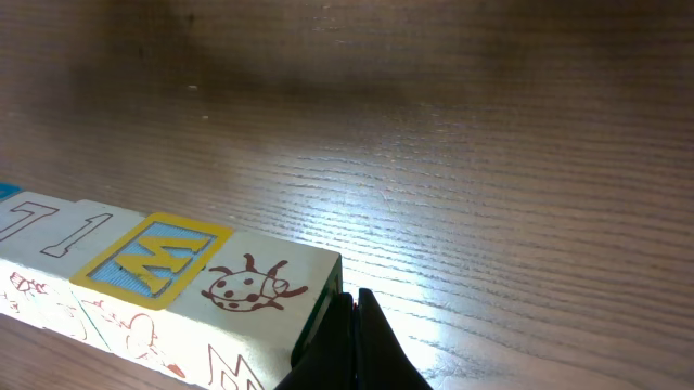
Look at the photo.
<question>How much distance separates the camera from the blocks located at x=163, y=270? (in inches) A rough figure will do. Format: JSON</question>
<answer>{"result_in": 4}</answer>
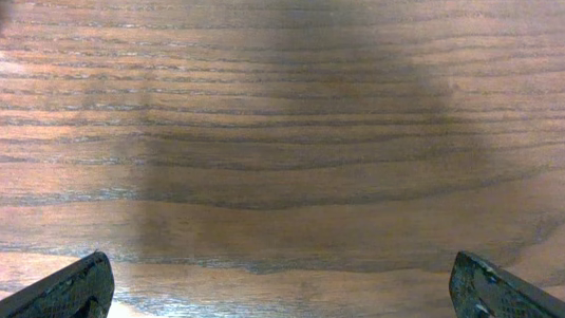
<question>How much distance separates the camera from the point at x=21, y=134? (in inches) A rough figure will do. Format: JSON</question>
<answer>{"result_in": 5}</answer>
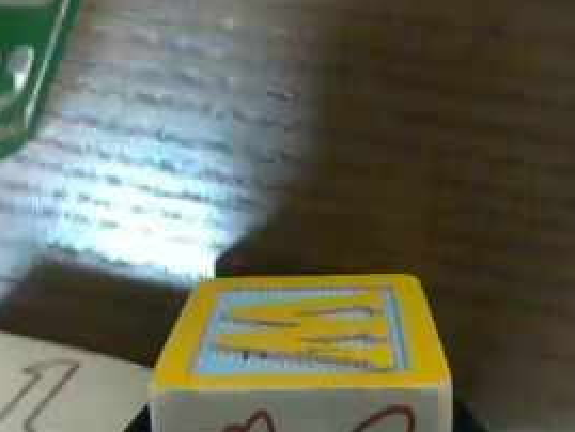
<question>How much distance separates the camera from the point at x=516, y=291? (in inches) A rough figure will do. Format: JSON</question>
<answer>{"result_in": 4}</answer>
